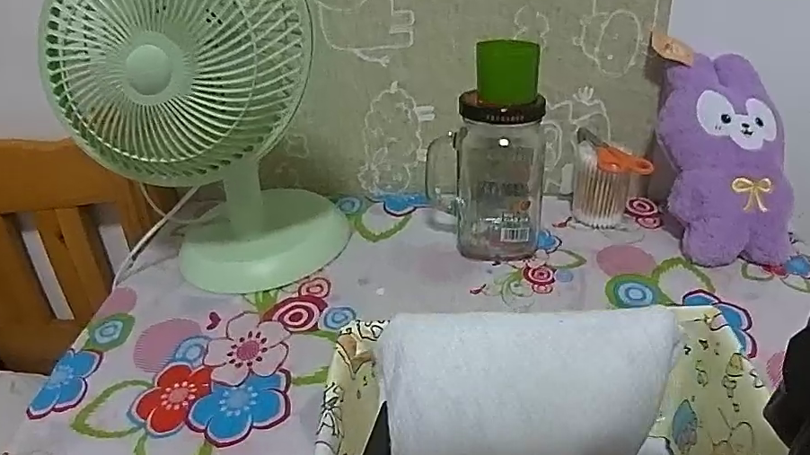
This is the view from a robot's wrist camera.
Question: Is the green lid too wide for a 4 inches grip? Return a boolean.
Answer: false

Question: Keeping the green fan where it is, which way must the green lid be moved to reach it, right or left?
Answer: left

